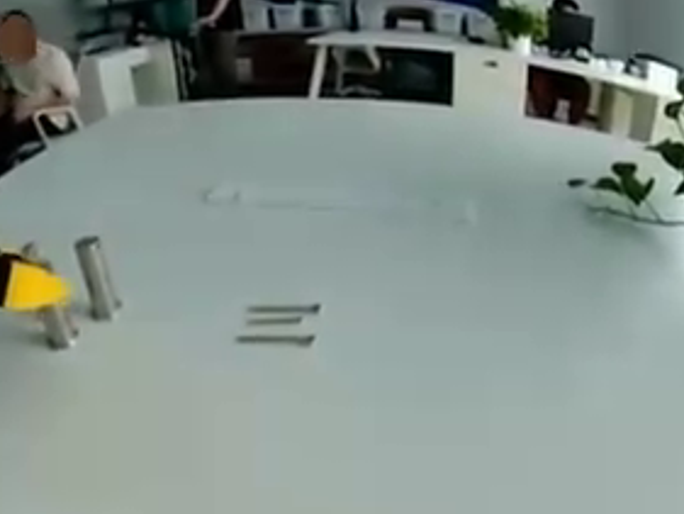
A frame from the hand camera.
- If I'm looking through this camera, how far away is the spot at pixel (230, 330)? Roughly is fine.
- 36 centimeters.
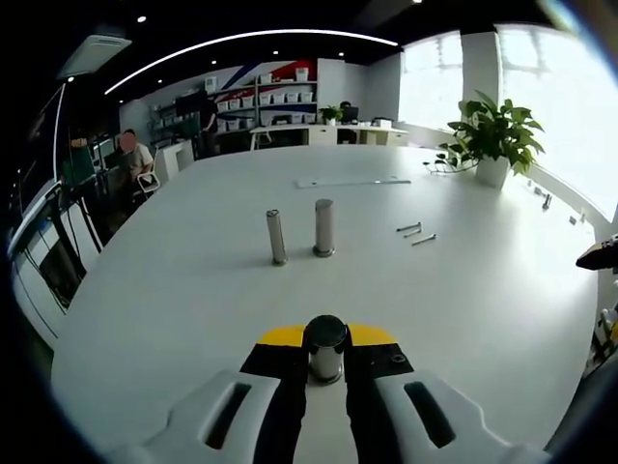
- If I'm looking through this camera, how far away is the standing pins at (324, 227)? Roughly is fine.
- 22 centimeters.
